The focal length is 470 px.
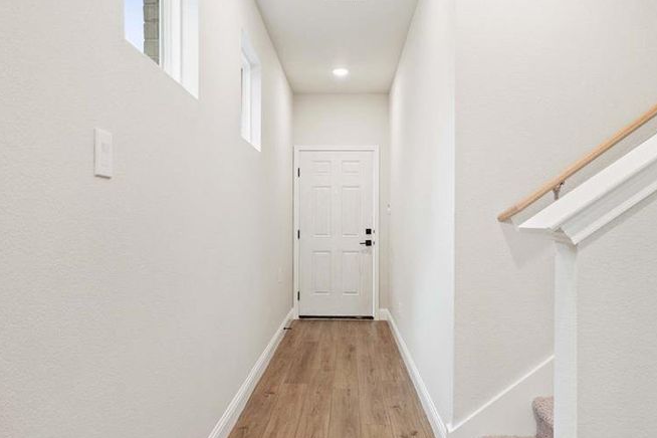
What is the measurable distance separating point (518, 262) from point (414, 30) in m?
2.06

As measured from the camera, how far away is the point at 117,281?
1.32 meters

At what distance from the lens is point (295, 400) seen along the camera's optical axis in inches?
116

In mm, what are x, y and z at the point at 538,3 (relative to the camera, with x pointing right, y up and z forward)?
(934, 955, 2081)

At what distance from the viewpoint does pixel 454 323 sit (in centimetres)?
209

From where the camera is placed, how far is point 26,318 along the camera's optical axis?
94cm

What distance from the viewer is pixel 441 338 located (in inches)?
93.7

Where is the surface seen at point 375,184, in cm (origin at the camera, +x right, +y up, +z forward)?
(54, 40, 541)

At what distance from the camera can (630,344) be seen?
1.06 meters

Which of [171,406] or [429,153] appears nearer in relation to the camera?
[171,406]

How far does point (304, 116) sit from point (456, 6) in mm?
3494

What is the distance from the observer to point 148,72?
150cm

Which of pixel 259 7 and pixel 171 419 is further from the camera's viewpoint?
pixel 259 7

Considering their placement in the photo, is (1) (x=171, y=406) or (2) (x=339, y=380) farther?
(2) (x=339, y=380)

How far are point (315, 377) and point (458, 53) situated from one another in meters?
2.37

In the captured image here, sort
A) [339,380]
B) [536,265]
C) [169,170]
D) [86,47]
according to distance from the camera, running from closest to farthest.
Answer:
[86,47], [169,170], [536,265], [339,380]

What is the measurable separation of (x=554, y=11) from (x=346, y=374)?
2.63 m

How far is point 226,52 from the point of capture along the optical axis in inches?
99.2

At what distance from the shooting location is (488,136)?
6.84ft

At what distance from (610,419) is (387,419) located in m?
1.80

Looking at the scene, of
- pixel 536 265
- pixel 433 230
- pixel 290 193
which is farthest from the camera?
pixel 290 193

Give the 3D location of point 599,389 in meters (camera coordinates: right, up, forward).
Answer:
(0.61, -0.39, 1.06)

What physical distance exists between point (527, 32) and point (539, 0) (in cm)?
15
